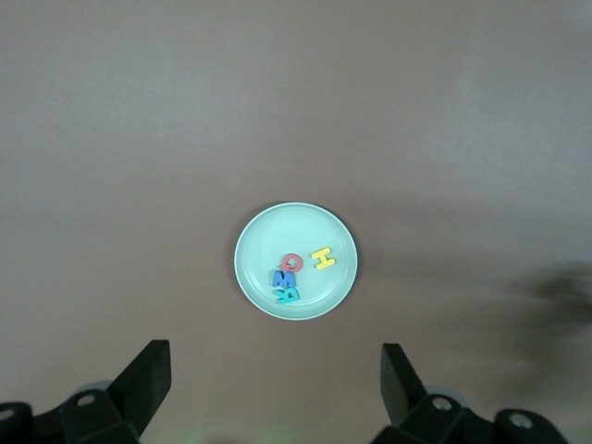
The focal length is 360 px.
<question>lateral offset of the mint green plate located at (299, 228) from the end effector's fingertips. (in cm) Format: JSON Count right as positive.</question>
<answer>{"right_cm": 1.0}</answer>
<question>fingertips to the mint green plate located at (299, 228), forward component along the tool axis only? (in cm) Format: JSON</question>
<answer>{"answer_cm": 43.2}</answer>
